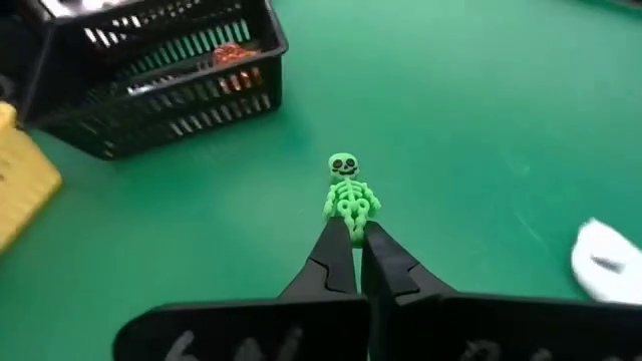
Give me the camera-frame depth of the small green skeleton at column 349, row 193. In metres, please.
0.119
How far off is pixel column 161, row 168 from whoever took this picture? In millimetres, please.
223
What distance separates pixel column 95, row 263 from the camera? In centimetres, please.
19.1
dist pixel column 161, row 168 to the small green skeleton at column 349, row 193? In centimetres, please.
16.0
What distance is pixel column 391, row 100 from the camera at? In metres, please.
0.233
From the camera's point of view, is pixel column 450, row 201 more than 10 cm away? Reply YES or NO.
YES
